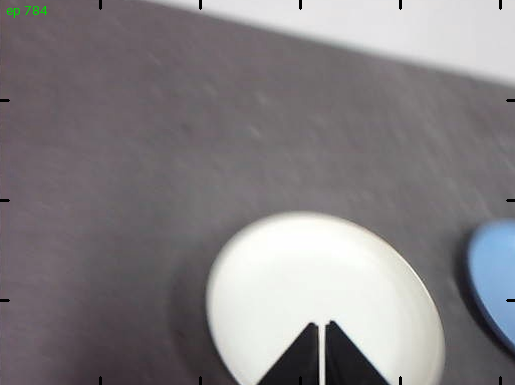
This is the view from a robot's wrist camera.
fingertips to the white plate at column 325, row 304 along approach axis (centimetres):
25.3
